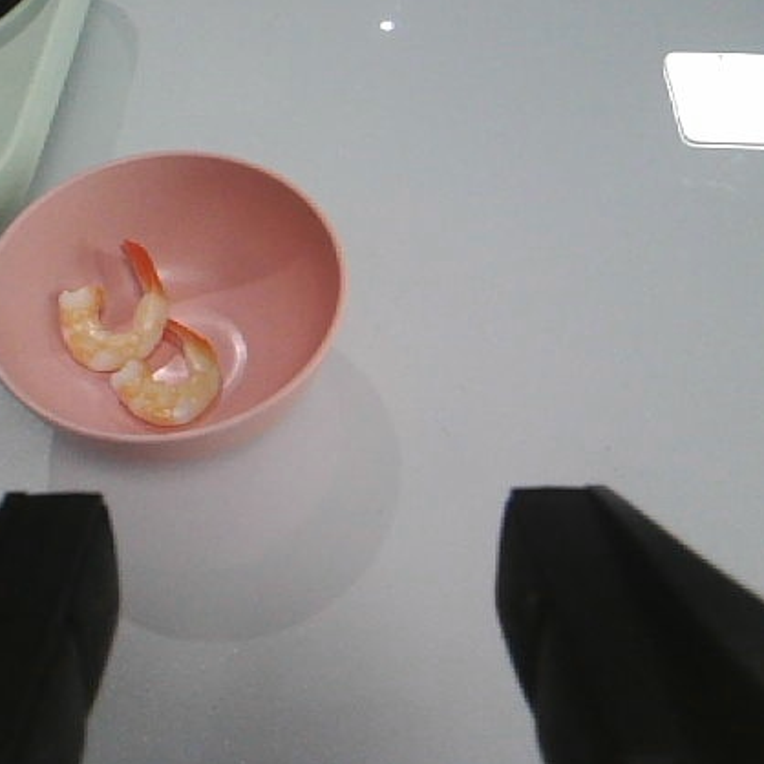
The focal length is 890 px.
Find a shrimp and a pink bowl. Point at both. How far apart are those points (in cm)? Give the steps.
Shrimp: at (165, 403), depth ≈ 35.5 cm
Pink bowl: at (245, 251), depth ≈ 38.4 cm
Gap in the image plane ≈ 6.9 cm
Depth gap = 38.4 - 35.5 = 2.9 cm
Straight-line distance = √(gap in the image plane² + depth gap²) = √(6.9² + 2.9²) = 7.5 cm
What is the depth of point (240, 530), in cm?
33.7
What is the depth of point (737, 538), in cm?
33.0
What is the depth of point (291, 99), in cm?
47.9
